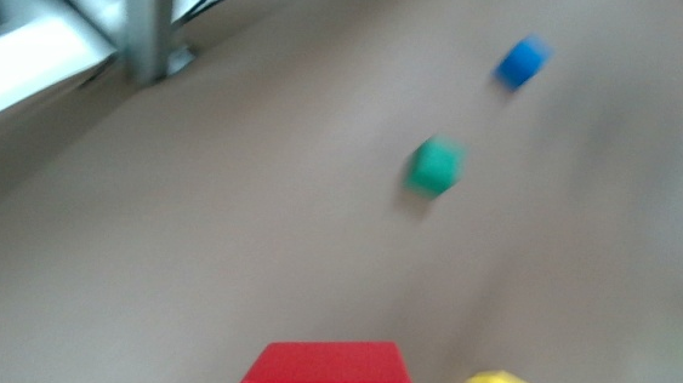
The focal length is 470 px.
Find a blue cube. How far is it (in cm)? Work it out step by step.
Pixel: (528, 57)
Edges: (510, 50), (536, 73)
Size in the image = sqrt((536 - 510)^2 + (73 - 50)^2) = 35 px
Real size: about 5.3 cm
Depth = focal length * real size / size in the image = 470 * 5.3 / 35 = 71.2 cm
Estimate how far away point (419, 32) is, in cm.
72.0
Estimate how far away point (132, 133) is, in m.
0.492
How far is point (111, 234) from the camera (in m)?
0.457
